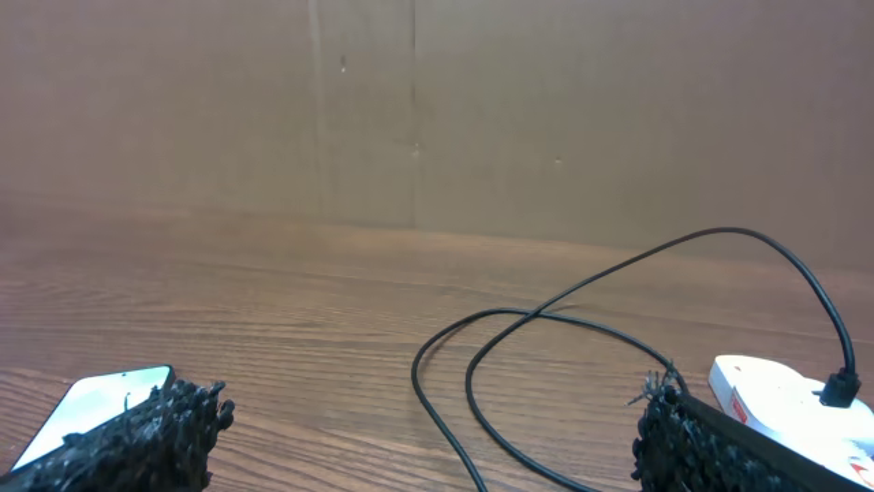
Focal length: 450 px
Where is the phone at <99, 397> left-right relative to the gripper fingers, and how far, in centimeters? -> Left by 26.2cm
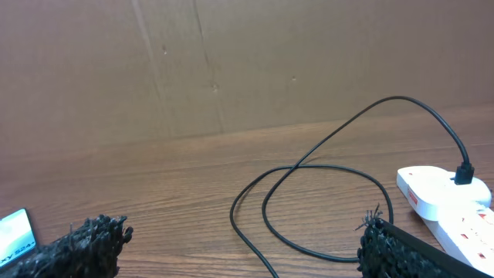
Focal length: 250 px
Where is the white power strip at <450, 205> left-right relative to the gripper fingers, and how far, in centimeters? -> Right by 21.3cm
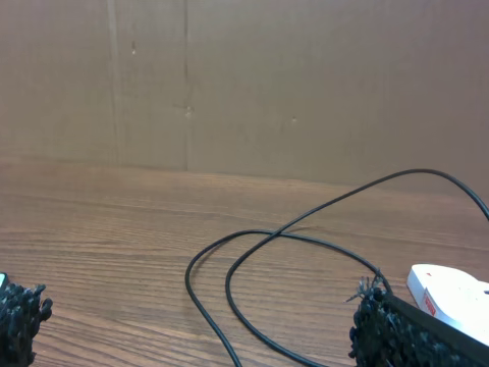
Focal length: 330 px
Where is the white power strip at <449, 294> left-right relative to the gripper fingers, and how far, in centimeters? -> Right by 21.1cm
